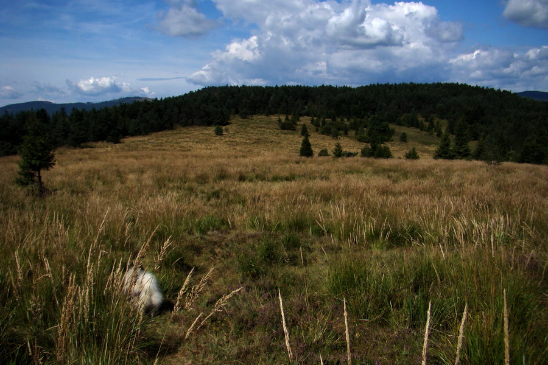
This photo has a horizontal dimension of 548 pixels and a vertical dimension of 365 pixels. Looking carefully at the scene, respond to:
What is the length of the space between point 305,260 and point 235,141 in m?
51.4

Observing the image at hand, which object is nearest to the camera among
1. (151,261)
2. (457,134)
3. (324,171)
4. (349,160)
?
(151,261)

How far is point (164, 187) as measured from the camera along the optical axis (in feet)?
24.7

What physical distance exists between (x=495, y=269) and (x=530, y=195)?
172 inches

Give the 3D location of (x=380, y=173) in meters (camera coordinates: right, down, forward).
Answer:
(4.32, -0.36, 11.06)

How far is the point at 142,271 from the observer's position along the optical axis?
2.72 m

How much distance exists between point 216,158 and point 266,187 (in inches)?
563

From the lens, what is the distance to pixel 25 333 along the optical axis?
172 centimetres

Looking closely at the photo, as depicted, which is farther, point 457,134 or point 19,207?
point 457,134

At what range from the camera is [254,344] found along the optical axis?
1875 mm

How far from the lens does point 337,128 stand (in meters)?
71.4

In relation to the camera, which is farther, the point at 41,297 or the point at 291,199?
the point at 291,199

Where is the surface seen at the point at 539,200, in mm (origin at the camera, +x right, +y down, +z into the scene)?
(4535, 307, 4656)

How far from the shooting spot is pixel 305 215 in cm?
443

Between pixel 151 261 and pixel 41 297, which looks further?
pixel 151 261

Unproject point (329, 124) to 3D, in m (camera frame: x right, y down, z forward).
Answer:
(14.54, -15.18, 71.06)

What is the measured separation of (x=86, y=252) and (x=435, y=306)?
3272 millimetres

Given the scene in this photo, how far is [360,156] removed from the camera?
4188 centimetres

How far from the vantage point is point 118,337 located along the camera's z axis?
1.55 metres

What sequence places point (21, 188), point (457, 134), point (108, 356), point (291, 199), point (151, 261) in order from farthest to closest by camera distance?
1. point (457, 134)
2. point (21, 188)
3. point (291, 199)
4. point (151, 261)
5. point (108, 356)

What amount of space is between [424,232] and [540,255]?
3.53ft

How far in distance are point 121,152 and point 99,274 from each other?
30.5m

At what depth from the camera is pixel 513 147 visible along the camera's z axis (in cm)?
6644
